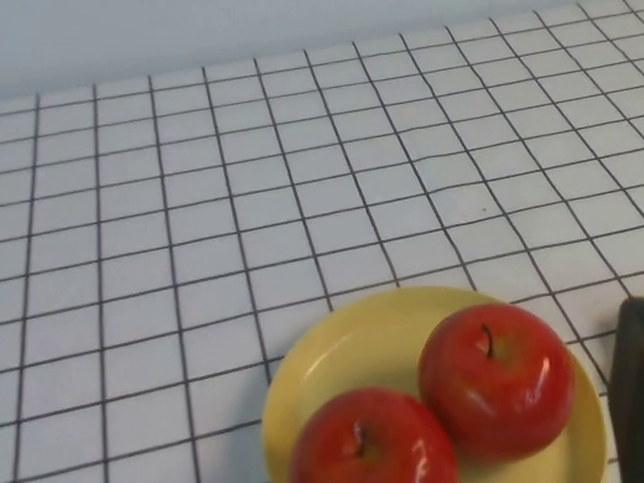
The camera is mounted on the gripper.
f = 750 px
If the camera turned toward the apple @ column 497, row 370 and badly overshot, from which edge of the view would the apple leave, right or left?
Left.
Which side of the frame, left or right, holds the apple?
Right.
